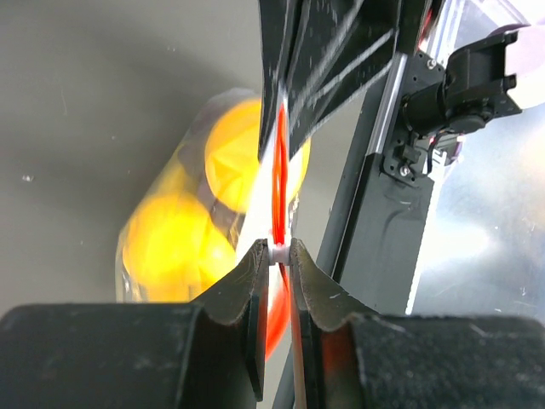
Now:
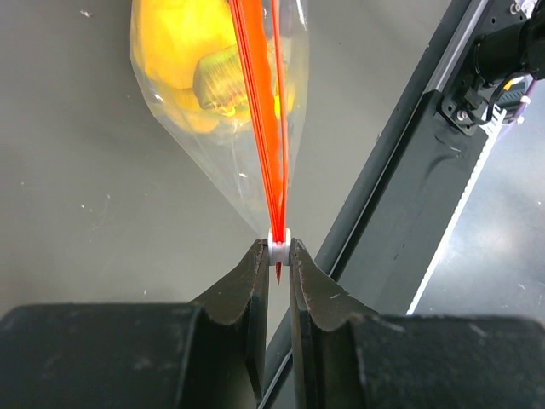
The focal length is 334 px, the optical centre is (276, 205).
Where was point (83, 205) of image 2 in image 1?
hidden
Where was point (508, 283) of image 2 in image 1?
[484, 309]
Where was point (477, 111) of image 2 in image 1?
[417, 164]
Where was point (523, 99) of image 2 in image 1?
[458, 139]
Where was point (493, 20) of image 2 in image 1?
[414, 78]
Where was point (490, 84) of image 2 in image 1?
[424, 137]
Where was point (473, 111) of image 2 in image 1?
[414, 165]
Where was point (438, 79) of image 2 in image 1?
[376, 142]
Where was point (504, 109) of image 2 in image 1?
[444, 151]
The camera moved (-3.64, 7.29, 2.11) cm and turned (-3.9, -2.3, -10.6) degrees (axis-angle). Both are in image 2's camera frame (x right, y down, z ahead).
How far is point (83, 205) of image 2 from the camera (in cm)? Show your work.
In image 1: hidden, so can't triangulate
Estimated depth ≈ 27.8 cm
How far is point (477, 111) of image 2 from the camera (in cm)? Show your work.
In image 1: (417, 164)
Lens distortion: small
Without the rotation = (417, 164) rotated by (3.9, 2.3, 10.6) degrees = (442, 169)
Disparity in y = 169 - 111 = 58 px
Pixels from centre = 169 - 205 = -36 px
Depth = (focal length × move down - pixels from centre × move ahead) / disparity = (334 × 7.29 - (-36) × 2.11) / 58 = (2434.86 - (-75.96)) / 58 = 2510.82 / 58 = 43.3 cm
